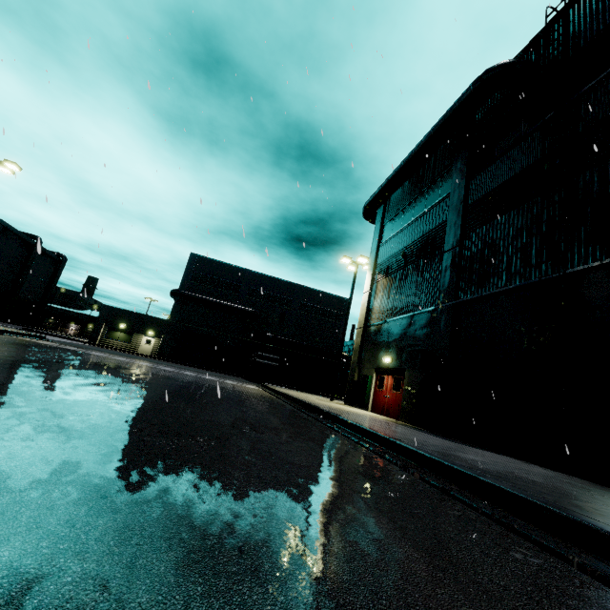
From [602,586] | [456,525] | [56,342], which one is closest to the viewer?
[602,586]

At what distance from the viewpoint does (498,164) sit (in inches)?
468

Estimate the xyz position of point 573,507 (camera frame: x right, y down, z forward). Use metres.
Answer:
(2.96, 2.23, 3.37)

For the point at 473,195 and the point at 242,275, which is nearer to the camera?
the point at 473,195

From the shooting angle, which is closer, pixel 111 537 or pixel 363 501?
pixel 111 537

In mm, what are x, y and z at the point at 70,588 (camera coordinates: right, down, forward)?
(-894, 1079, 1161)

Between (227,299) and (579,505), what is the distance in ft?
139

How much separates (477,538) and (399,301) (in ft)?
47.2

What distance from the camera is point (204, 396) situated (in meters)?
8.54

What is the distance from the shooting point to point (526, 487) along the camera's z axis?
3969 millimetres

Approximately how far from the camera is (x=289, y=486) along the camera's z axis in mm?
2822

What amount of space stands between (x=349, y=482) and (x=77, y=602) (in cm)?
277

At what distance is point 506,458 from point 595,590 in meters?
6.07

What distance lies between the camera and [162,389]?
8.13m

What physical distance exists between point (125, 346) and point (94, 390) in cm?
3849

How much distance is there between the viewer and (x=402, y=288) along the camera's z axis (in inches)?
647

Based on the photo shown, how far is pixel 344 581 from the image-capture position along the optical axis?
5.18 ft

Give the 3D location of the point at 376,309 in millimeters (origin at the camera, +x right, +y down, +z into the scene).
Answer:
(4424, 264, 18750)

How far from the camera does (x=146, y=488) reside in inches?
84.1

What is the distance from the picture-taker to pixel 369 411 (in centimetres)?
1644

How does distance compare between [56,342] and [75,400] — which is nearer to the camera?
[75,400]

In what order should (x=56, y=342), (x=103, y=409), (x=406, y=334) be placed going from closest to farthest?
(x=103, y=409) < (x=406, y=334) < (x=56, y=342)

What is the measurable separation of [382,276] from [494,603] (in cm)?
1828
